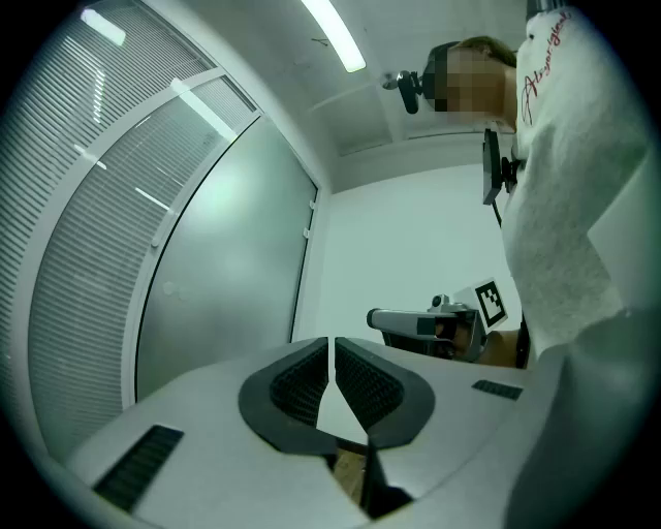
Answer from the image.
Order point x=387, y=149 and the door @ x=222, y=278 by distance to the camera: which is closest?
The door @ x=222, y=278 is closer to the camera.
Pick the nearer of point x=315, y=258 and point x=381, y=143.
Point x=315, y=258 is nearer the lens.
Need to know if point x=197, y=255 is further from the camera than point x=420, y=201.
no
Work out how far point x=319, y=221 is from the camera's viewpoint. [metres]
1.47 m.
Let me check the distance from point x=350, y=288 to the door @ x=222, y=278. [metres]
About 0.90 m, straight-line.
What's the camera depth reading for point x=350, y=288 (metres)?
Roughly 1.24 m from the viewpoint.
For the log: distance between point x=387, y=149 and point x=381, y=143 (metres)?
roughly 0.29 m
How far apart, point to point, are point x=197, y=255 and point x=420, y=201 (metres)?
1.63 m
